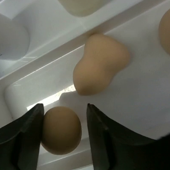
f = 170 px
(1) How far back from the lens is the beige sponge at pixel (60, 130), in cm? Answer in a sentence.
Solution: Seen from the camera, the beige sponge at pixel (60, 130) lies at a depth of 12.4 cm.
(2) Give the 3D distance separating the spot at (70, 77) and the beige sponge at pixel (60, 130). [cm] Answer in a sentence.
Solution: A string stretched from the spot at (70, 77) to the beige sponge at pixel (60, 130) would measure 6.3 cm.
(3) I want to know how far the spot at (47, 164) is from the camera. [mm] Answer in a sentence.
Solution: Measured from the camera, the spot at (47, 164) is 178 mm away.
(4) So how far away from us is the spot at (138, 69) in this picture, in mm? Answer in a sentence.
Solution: The spot at (138, 69) has a depth from the camera of 160 mm.
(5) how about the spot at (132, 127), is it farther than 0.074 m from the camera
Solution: Yes.
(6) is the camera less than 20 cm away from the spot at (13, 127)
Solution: Yes.
